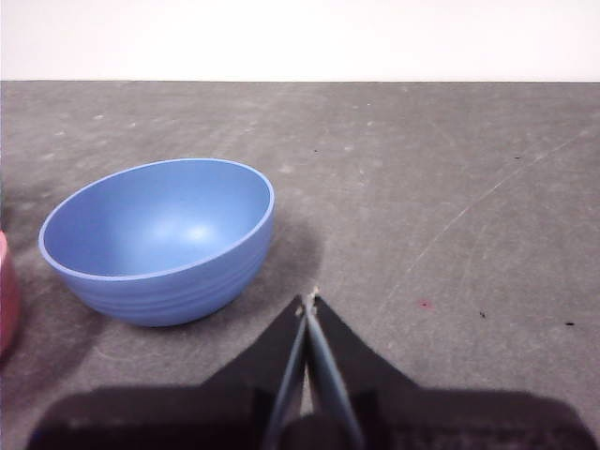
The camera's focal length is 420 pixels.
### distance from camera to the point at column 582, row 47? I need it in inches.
25.8 inches

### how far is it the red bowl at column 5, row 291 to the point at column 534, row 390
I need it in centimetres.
30.6 centimetres

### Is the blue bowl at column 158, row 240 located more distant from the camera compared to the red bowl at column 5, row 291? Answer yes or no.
Yes

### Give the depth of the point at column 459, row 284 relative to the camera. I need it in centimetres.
30.9 centimetres

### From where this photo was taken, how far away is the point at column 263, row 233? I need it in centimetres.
27.4 centimetres

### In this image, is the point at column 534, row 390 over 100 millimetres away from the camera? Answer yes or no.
Yes

